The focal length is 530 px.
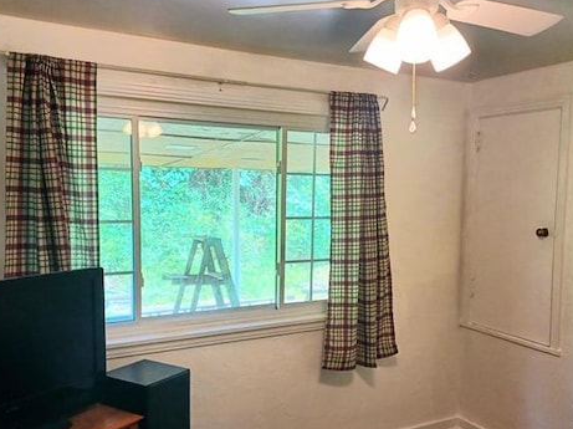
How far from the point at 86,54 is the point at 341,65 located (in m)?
1.30

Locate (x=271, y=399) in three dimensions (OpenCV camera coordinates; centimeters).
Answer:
(-8, 101, 283)

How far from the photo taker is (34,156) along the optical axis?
220 cm

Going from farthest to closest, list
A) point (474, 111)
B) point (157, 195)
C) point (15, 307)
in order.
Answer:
1. point (474, 111)
2. point (157, 195)
3. point (15, 307)

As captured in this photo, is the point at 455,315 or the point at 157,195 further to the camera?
the point at 455,315

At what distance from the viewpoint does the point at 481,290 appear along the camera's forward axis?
10.5ft

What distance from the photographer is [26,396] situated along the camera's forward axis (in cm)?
188

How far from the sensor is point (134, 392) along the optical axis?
2078 millimetres

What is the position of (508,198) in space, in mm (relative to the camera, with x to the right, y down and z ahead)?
(1311, -96, 3028)

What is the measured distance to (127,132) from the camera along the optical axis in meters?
2.53

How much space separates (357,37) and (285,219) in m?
1.00

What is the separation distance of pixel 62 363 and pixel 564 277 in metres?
2.43

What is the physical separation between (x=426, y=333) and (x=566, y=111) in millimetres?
1534

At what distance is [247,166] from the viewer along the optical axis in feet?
9.24

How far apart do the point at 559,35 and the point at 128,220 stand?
6.95ft

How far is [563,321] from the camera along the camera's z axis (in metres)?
2.70

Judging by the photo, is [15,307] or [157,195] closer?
[15,307]

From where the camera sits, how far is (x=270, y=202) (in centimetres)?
287

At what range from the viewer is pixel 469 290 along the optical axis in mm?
3293

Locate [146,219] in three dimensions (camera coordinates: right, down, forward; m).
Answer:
(-0.68, 0.03, 2.59)

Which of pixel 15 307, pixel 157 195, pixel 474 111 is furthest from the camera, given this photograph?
pixel 474 111

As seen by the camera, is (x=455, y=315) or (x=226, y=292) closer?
(x=226, y=292)

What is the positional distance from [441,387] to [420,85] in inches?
76.2
